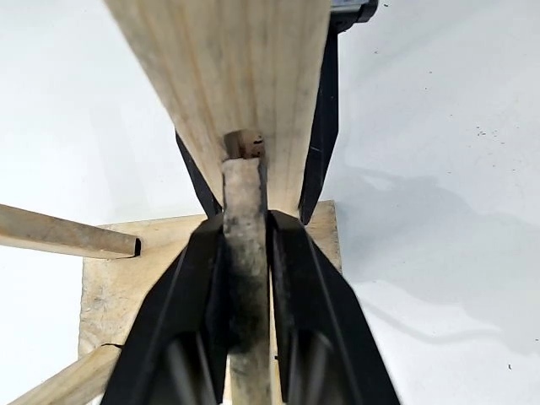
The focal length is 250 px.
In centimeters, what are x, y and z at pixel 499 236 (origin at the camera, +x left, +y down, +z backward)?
(-14.7, 1.5, -16.3)

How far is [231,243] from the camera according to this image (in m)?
0.073

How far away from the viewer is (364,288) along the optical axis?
7.24 inches

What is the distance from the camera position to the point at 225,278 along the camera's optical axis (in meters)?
0.068

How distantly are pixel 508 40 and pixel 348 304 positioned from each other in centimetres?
23.7

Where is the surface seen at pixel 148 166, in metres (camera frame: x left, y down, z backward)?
(0.122, -0.047, -0.260)

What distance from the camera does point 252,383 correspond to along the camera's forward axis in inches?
2.80

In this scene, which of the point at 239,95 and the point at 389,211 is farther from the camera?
the point at 389,211

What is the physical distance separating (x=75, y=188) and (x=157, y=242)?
0.150m

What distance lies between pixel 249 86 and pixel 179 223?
0.186m

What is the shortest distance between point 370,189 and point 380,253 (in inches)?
1.88

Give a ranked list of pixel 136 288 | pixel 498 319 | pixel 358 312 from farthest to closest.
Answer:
1. pixel 136 288
2. pixel 498 319
3. pixel 358 312

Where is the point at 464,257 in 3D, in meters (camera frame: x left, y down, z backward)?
(-0.128, 0.029, -0.167)

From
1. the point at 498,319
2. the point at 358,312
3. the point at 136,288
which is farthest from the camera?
the point at 136,288

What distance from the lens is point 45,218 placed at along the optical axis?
0.159 meters

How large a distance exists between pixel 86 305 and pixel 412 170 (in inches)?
11.82

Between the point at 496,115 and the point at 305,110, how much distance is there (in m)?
0.179

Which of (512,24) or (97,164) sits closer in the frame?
(512,24)

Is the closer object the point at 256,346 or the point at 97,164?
the point at 256,346

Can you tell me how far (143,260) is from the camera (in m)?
0.224

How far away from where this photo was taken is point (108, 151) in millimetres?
285

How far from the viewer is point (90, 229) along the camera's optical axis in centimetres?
18.5

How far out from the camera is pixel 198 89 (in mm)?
63
